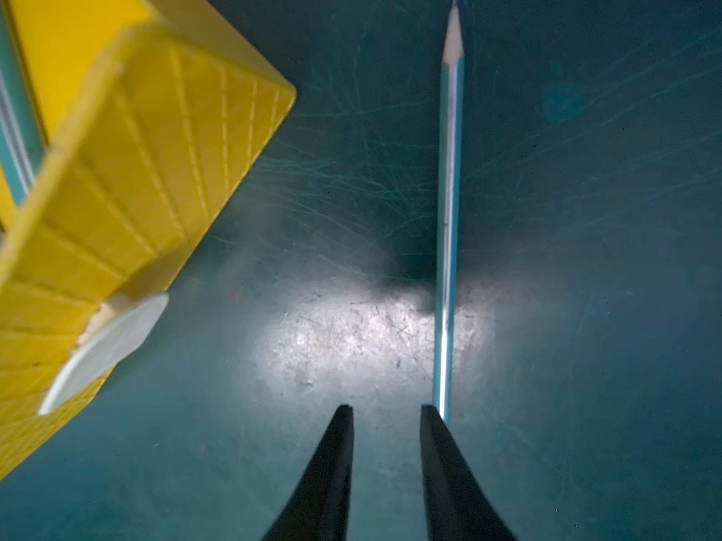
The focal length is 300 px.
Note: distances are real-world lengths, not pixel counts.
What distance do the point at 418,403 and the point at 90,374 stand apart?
4.75 inches

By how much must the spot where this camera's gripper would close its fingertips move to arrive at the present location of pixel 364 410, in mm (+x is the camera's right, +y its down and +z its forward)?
(-9, 12, 46)

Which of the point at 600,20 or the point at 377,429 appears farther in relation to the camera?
the point at 377,429

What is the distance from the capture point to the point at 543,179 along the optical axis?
0.333 ft

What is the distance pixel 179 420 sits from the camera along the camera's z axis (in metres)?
0.16

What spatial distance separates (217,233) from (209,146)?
0.167 feet

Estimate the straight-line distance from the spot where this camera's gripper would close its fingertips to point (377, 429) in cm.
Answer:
5.3

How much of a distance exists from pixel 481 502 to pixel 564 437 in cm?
9.5

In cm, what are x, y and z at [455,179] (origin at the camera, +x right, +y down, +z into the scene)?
(3.4, -3.0, 10.5)

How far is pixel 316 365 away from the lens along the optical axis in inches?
5.45

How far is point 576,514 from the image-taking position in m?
0.14

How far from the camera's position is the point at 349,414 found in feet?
0.32

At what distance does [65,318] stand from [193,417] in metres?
0.09

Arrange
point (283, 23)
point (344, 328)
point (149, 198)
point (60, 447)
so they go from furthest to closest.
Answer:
1. point (60, 447)
2. point (344, 328)
3. point (283, 23)
4. point (149, 198)

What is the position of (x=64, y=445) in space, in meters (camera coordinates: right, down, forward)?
(-0.160, 0.088, 0.177)

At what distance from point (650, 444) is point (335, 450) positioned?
0.465ft

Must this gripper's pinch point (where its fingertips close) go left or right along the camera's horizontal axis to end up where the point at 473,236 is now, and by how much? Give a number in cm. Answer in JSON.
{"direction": "right", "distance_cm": 3.1}

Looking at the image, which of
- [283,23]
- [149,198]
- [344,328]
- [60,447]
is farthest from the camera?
[60,447]

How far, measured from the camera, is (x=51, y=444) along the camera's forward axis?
0.18m

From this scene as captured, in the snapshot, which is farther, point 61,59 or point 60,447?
point 60,447

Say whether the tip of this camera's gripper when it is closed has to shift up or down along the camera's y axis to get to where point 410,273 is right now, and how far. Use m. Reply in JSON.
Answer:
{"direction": "up", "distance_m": 0.047}

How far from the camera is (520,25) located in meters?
0.09

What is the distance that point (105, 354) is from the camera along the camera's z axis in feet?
0.34

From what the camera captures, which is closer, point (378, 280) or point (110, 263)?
point (110, 263)

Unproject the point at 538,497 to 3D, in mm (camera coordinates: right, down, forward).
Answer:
(85, 101, 143)

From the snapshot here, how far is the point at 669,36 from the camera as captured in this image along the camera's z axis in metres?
0.08

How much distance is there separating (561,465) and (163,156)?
18.5cm
